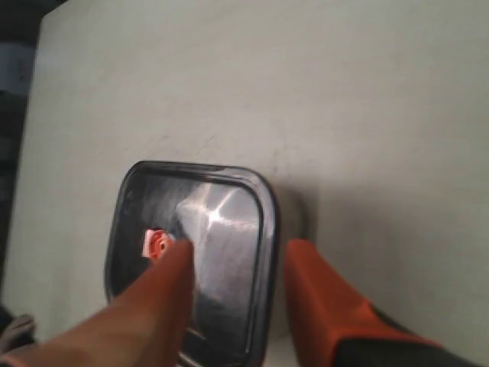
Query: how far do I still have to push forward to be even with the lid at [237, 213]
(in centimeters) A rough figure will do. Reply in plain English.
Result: The forward distance from the fingertips along the gripper's axis to the lid at [237, 213] is 16 centimeters.
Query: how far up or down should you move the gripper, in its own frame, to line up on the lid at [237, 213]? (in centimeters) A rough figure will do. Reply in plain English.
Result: The up/down move of the end effector in its own frame that lines it up with the lid at [237, 213] is 6 centimeters down.
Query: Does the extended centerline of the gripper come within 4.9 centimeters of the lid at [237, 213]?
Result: no
